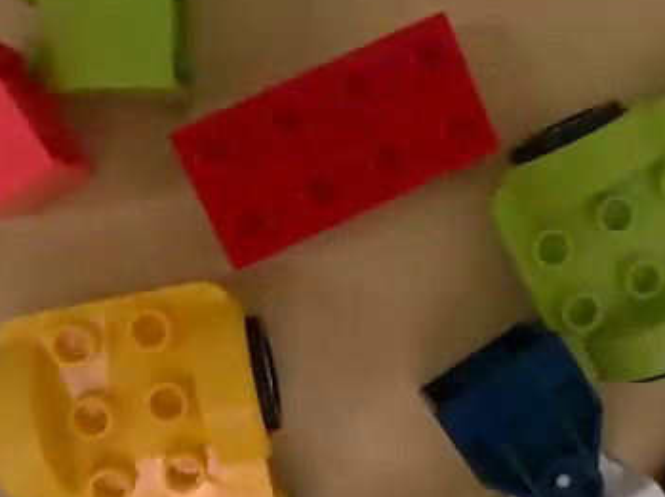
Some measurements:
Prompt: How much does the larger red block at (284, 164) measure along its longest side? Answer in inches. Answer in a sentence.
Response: The span of the larger red block at (284, 164) along its longest direction is 2.6 in.

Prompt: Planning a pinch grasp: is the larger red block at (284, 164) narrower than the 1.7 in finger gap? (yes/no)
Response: yes

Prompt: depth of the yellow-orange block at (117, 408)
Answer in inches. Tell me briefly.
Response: The depth of the yellow-orange block at (117, 408) is 6.5 in.

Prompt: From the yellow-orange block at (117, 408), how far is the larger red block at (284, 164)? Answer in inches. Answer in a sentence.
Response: The distance from the yellow-orange block at (117, 408) to the larger red block at (284, 164) is 2.6 in.

